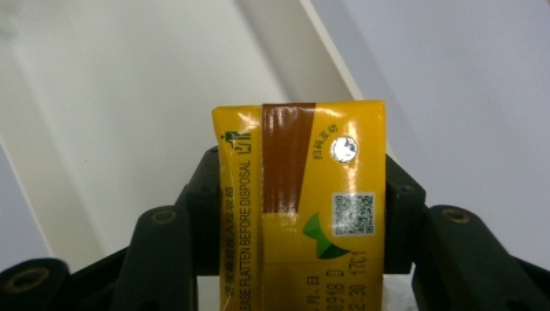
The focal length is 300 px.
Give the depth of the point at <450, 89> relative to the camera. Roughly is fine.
The point at <450, 89> sits 23 centimetres from the camera.
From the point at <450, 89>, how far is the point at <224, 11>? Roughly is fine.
The point at <450, 89> and the point at <224, 11> sit about 18 centimetres from each other.
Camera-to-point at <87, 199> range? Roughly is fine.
The camera depth at the point at <87, 199> is 22 centimetres.
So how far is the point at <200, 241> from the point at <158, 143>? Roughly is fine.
The distance of the point at <200, 241> from the point at <158, 143> is about 16 centimetres.
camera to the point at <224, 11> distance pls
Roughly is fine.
The depth of the point at <224, 11> is 23 centimetres.
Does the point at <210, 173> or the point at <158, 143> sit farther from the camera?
Measured from the camera, the farther of the point at <210, 173> and the point at <158, 143> is the point at <158, 143>.
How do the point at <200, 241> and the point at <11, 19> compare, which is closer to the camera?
Weighing the point at <200, 241> against the point at <11, 19> for camera distance, the nearer is the point at <200, 241>.
